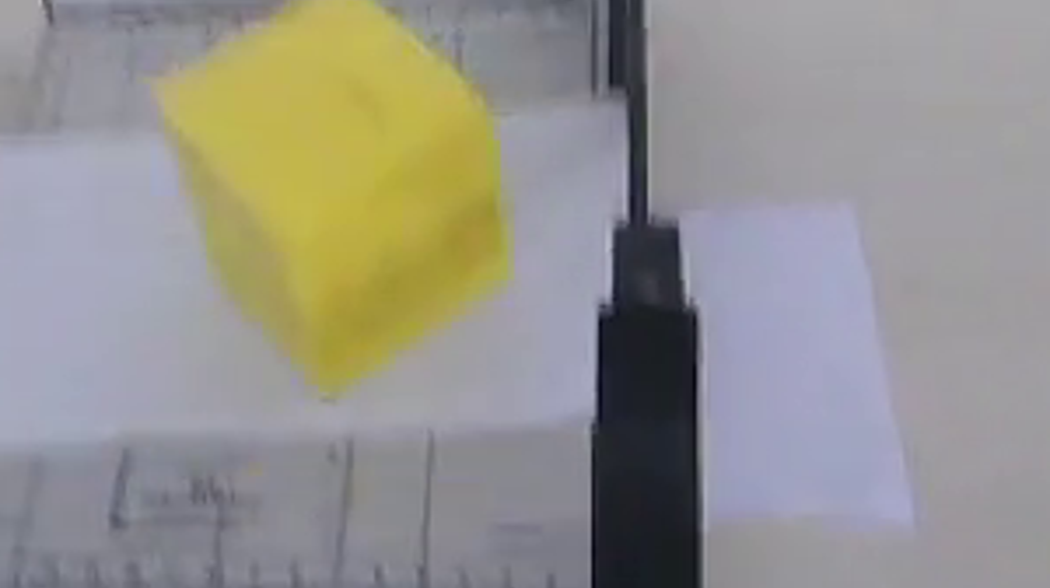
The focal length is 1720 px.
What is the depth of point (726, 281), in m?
0.49
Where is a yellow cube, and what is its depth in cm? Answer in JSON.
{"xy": [330, 138], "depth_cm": 40.7}
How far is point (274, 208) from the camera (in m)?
0.40
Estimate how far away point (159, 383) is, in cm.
44.8
